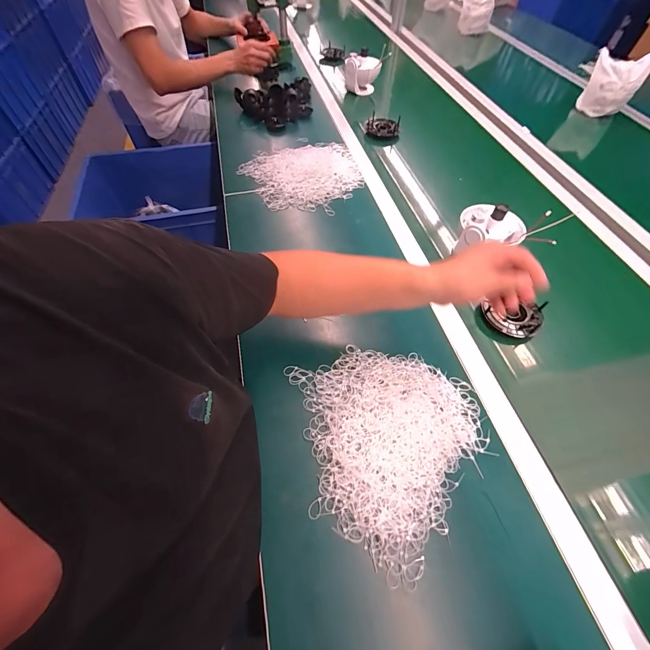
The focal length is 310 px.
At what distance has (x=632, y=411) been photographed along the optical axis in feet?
1.53

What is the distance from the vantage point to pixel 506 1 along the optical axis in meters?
1.70

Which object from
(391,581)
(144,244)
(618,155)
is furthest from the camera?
(618,155)

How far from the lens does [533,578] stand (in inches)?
13.71

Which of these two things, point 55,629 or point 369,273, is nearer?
point 55,629

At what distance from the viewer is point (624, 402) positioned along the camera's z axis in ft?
1.55

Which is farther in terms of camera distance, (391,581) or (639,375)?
(639,375)

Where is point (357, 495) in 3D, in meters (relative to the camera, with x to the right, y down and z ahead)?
(0.039, 0.208, 0.381)

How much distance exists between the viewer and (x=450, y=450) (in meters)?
0.41

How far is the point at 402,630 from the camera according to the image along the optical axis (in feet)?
1.07

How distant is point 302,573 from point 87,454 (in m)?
0.30

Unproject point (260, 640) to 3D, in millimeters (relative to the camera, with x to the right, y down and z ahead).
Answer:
(-105, 514, 507)

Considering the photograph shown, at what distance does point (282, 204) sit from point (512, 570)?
72.7 cm

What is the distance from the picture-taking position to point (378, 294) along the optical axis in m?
0.39

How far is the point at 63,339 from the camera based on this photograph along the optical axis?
18.0 cm

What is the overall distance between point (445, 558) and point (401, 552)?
0.06m

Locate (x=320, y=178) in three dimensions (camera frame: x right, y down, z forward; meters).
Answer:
(-0.012, -0.353, 0.752)

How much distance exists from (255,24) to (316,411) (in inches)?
54.53

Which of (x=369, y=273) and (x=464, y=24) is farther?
(x=464, y=24)

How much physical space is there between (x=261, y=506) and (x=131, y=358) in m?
0.27

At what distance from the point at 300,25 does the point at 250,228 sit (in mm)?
1673

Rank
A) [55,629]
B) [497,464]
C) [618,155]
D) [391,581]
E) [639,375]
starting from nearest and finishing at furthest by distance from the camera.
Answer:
[55,629] < [391,581] < [497,464] < [639,375] < [618,155]

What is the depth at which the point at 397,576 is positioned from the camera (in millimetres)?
348
